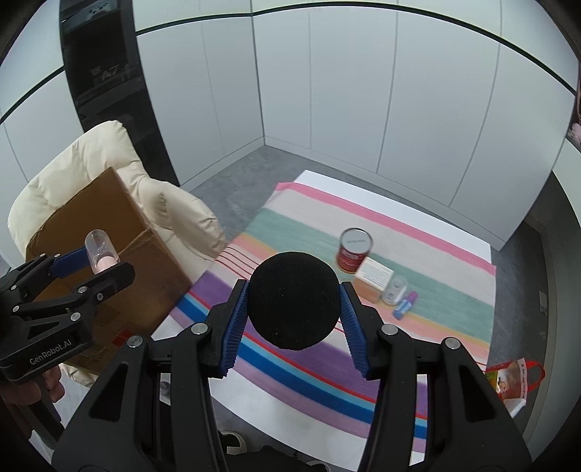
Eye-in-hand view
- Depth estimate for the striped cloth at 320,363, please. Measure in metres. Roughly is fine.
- 0.28 metres
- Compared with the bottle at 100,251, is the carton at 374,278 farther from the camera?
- Yep
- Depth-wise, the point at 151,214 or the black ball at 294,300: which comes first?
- The black ball at 294,300
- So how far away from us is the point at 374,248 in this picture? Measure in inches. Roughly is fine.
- 16 inches
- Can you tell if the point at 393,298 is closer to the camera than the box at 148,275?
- Nope
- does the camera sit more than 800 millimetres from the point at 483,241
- Nope
